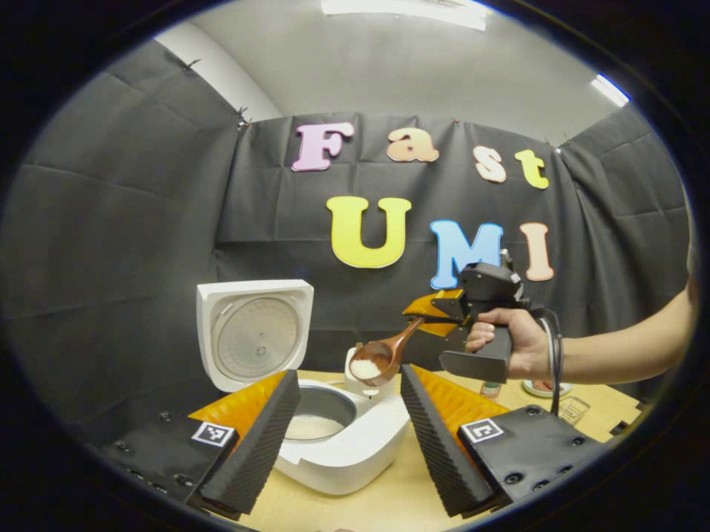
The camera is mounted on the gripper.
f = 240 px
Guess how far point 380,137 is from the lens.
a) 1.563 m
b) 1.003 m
b) 1.003 m
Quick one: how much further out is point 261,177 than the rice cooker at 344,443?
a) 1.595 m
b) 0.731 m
b) 0.731 m
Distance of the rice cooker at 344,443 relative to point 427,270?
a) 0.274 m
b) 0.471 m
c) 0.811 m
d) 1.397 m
c) 0.811 m
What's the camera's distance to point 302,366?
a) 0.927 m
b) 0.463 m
a) 0.927 m
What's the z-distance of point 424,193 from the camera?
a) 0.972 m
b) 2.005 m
a) 0.972 m
